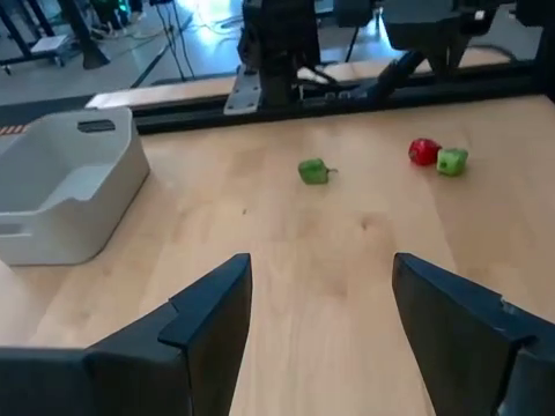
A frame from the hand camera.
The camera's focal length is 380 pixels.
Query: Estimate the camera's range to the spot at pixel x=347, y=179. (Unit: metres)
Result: about 0.430 metres
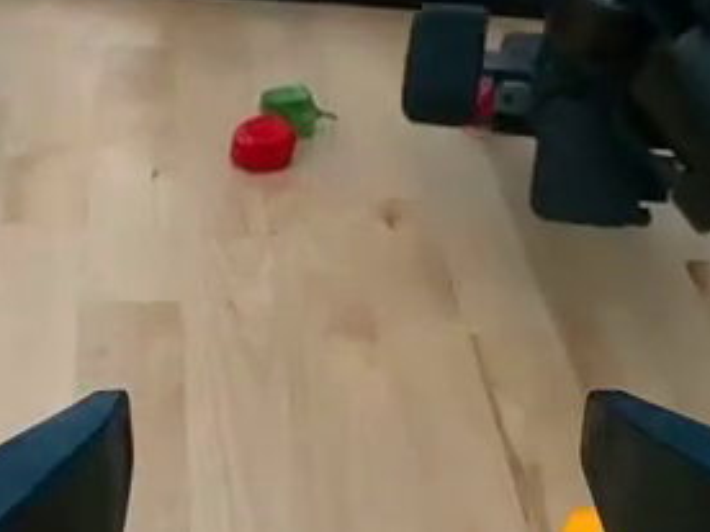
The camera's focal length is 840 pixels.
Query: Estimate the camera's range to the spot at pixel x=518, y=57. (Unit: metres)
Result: about 0.437 metres
